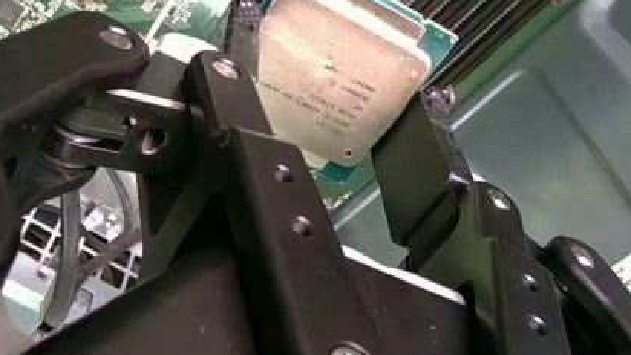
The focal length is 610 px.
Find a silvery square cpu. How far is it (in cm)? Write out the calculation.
Location: (342, 81)
Edges: (263, 16), (403, 109)
Size in pixels = sqrt((403 - 263)**2 + (109 - 16)**2) = 168 px
Real size ~ 4.3 cm
Distance from the camera = focal length * real size / size in pixels = 610 * 4.3 / 168 = 15.6 cm
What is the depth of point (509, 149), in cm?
21.3
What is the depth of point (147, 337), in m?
0.063
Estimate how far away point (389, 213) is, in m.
0.145
